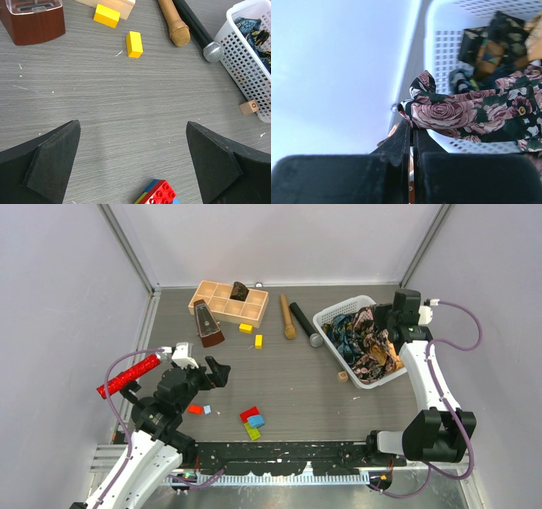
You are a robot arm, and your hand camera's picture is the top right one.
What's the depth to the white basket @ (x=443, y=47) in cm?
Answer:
32.0
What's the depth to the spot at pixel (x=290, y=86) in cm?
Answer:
47.1
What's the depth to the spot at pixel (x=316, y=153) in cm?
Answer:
67.9
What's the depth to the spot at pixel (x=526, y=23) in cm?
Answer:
24.5
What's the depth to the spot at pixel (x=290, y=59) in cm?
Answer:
42.8
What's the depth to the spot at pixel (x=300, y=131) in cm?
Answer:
57.9
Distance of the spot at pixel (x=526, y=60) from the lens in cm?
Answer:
25.5
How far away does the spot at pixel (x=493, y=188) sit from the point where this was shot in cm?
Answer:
3.0
